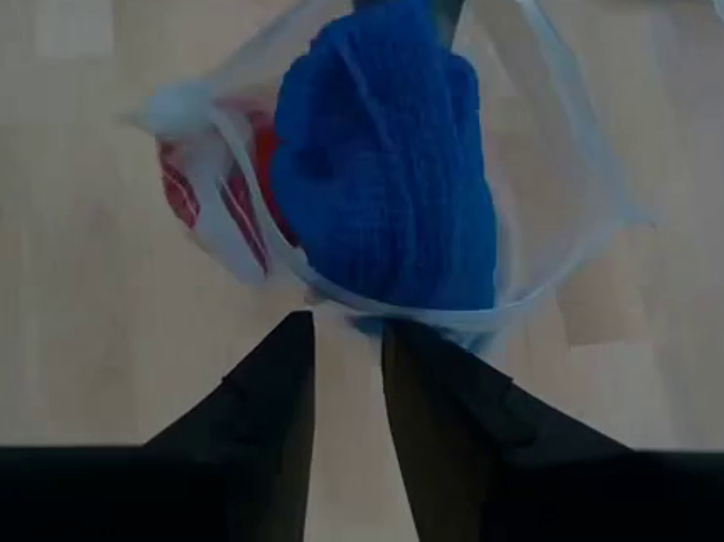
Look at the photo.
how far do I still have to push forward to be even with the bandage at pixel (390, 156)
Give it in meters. 0.005 m
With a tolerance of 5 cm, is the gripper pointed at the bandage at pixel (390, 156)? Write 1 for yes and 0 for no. 1
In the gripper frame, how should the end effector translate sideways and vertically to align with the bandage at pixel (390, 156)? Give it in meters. right 0.007 m and up 0.035 m
